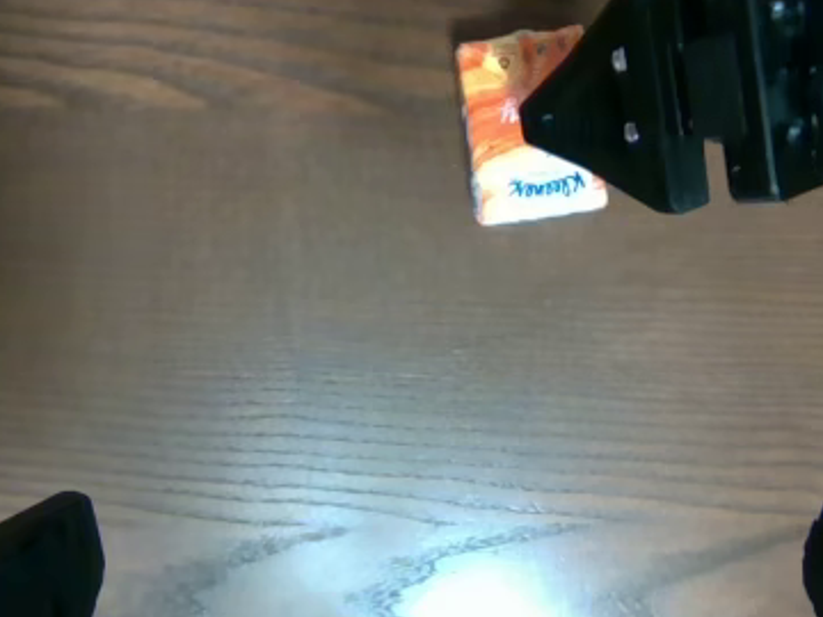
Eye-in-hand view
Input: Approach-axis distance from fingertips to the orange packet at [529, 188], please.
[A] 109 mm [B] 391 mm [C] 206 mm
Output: C
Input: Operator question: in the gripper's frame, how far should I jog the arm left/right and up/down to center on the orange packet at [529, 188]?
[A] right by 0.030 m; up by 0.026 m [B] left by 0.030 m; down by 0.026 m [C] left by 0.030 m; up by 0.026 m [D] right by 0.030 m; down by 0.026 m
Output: D
